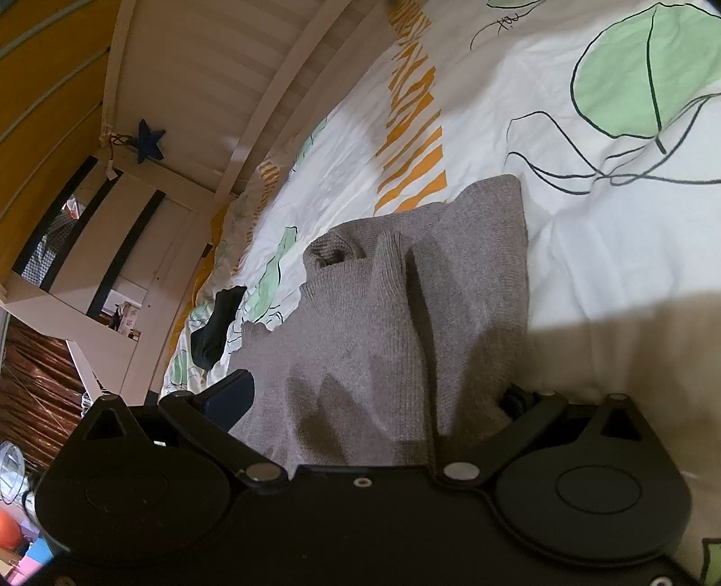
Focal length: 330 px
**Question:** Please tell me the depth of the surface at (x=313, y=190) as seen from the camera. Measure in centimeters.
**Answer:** About 62.0 cm.

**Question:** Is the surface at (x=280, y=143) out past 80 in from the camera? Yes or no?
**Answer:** No.

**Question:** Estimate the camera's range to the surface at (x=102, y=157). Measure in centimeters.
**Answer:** About 120.4 cm.

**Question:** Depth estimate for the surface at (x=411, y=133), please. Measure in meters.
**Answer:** About 0.302 m.

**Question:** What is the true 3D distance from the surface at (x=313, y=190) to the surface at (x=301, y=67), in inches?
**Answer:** About 27.3 in.

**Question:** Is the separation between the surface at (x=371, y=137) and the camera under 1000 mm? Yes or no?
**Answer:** Yes.

